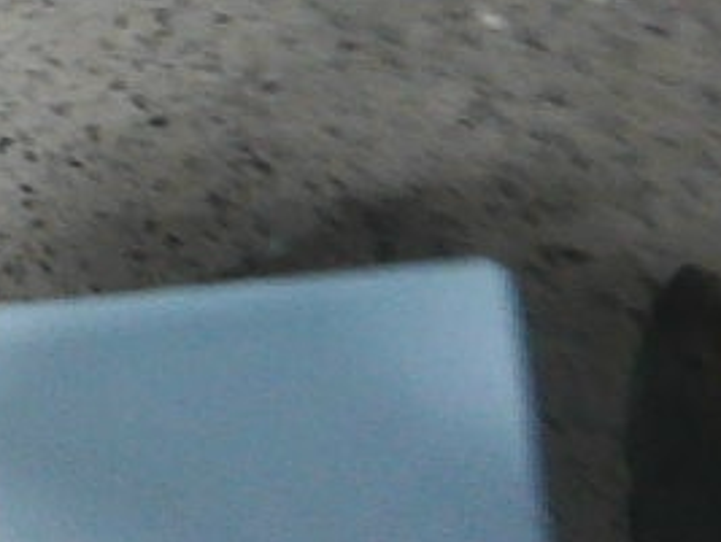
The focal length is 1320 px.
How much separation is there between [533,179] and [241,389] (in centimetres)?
7.4

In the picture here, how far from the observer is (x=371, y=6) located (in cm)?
20.3

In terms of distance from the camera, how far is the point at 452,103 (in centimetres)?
20.1

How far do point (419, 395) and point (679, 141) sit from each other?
7.7 cm

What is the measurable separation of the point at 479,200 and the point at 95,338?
0.247 ft

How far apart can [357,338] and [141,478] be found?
0.090ft

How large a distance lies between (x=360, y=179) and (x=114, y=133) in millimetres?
39

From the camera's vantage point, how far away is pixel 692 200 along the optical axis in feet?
0.649

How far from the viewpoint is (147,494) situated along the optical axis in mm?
141

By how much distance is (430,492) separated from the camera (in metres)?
0.139

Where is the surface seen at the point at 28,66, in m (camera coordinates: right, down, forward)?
(-0.053, -0.033, 0.206)

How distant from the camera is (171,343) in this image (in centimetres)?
14.2

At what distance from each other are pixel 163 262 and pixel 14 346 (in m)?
0.060

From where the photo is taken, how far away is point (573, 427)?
0.197 meters

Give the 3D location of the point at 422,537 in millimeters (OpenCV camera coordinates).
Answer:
(6, 27, 139)

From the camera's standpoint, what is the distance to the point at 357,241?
0.658ft

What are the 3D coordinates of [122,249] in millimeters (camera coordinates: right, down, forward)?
(-37, -3, 203)

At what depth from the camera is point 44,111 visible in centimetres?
20.6
